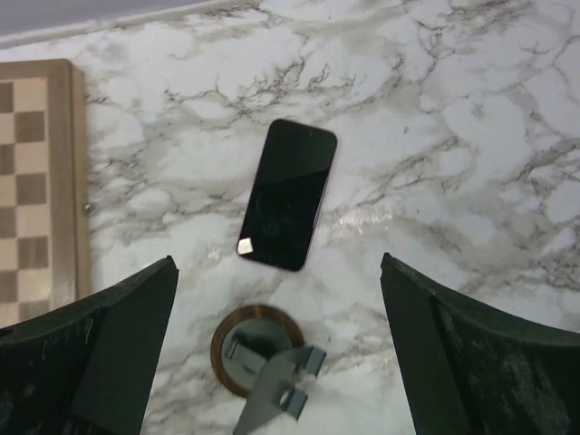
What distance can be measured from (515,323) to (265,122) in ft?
1.066

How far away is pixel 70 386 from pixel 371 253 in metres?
0.310

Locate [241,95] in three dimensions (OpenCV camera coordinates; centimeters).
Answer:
(-5.3, -12.9, 37.0)

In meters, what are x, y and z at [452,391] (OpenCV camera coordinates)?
(0.038, 0.041, 0.083)

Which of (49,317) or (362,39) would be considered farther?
(362,39)

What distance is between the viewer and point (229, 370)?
1.129 ft

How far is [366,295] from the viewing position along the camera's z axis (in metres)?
0.358

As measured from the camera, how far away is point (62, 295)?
13.17 inches

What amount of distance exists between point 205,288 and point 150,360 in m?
0.240

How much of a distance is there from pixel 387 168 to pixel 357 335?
0.566 feet

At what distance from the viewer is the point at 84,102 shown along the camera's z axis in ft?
1.207

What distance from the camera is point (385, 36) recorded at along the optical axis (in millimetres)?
374

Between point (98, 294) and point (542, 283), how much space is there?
40.4 centimetres

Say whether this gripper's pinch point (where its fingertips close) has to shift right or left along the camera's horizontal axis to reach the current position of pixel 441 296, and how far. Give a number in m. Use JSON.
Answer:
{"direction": "right", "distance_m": 0.047}

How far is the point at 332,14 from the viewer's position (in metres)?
0.375

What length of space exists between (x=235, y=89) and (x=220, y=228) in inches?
5.76

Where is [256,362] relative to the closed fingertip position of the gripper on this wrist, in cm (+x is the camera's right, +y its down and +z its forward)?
(-2.6, 11.1, 17.4)

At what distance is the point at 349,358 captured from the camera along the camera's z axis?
354 millimetres

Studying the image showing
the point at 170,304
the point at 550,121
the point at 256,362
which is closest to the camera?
the point at 170,304

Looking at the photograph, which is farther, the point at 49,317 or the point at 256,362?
the point at 256,362

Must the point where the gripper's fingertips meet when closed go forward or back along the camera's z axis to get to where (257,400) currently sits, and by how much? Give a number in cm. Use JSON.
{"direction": "forward", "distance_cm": 11.3}

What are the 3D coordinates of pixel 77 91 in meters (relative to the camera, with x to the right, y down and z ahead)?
(-0.218, -0.129, 0.357)

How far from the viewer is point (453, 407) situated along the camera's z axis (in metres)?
0.083

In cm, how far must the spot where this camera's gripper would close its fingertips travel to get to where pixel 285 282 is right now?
21.4

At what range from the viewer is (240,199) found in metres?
0.364

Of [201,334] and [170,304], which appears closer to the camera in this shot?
[170,304]

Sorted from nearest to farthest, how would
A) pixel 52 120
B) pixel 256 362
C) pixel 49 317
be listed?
1. pixel 49 317
2. pixel 256 362
3. pixel 52 120
